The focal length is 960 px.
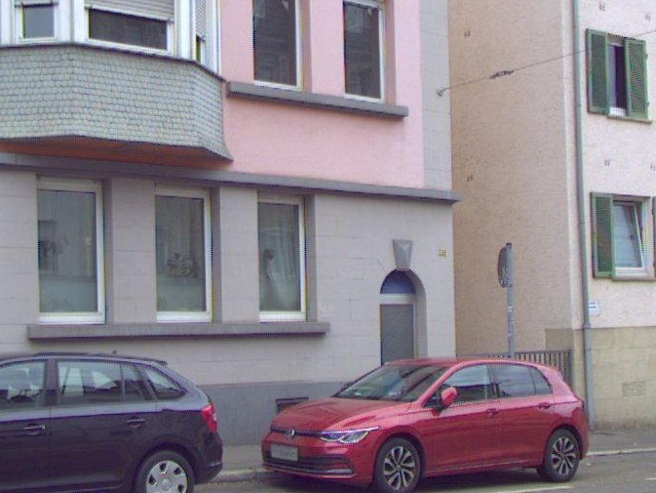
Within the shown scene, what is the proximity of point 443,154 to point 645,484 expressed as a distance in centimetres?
722

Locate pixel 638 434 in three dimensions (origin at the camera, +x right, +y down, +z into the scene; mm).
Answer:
(4909, 2921, 15997)

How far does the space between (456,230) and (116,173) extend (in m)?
9.42

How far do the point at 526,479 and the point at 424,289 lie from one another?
5.65 metres

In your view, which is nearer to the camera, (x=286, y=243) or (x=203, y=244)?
(x=203, y=244)

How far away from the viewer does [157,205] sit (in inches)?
542

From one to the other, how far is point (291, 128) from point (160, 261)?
2761 mm

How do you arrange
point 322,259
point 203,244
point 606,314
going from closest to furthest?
point 203,244
point 322,259
point 606,314

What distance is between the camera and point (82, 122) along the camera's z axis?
1164 centimetres

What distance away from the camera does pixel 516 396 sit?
11.5 meters

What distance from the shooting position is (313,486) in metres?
9.70

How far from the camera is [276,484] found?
982 cm

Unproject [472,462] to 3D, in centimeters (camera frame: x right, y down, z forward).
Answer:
(178, 262, 1231)

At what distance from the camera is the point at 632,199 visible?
20.0 metres

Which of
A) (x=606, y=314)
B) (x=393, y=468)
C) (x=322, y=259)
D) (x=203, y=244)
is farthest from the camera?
(x=606, y=314)

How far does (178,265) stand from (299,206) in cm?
222

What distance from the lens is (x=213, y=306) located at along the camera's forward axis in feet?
44.2

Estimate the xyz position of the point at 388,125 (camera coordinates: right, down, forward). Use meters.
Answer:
(0.90, -1.84, 15.74)

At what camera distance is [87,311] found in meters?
12.1

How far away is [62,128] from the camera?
39.4 ft

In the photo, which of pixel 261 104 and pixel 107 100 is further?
pixel 261 104

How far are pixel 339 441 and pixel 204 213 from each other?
191 inches

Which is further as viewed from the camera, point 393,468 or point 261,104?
point 261,104
